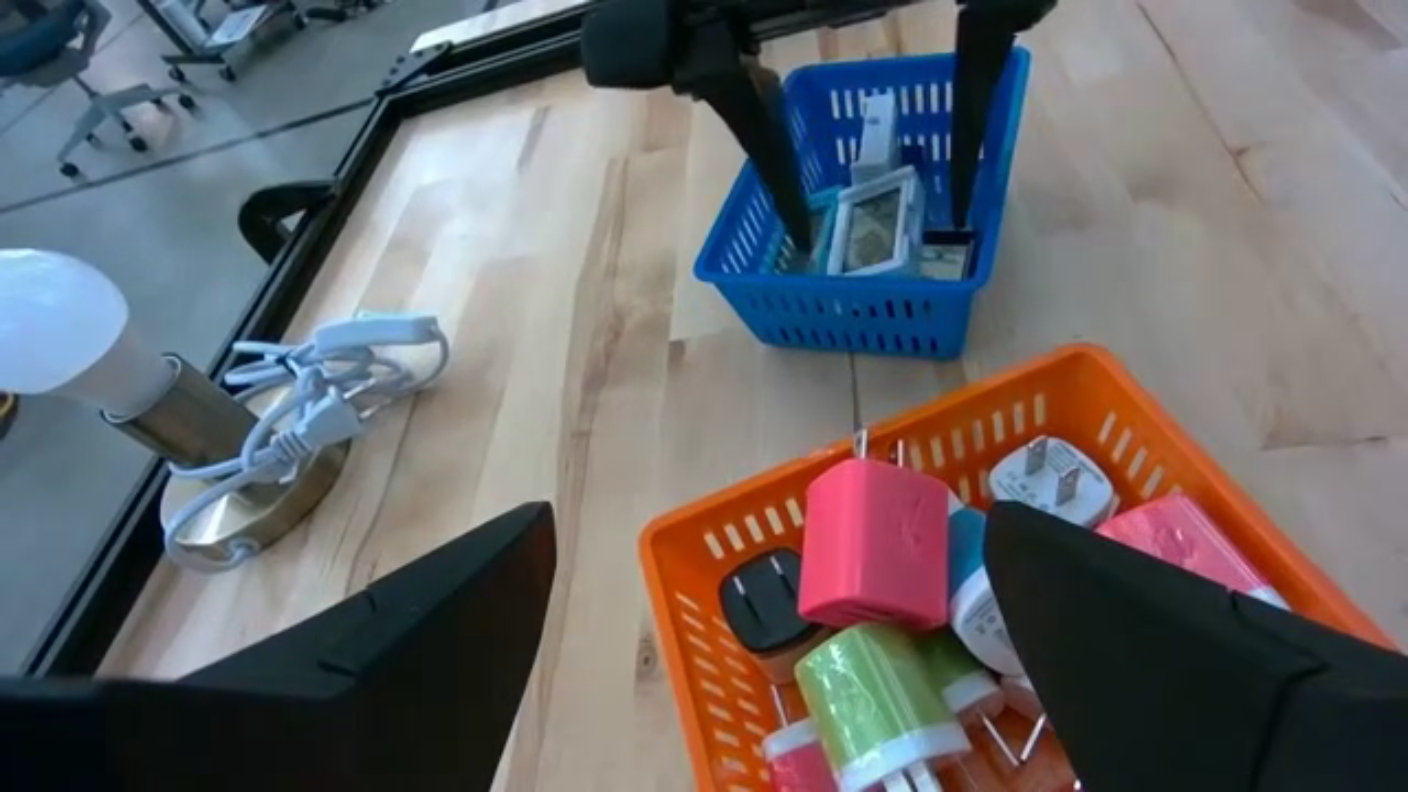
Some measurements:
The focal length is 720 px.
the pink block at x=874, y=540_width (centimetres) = 3.8
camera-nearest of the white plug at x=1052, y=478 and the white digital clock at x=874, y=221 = white plug
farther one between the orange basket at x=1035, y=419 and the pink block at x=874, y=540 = orange basket
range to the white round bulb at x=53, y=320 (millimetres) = 273
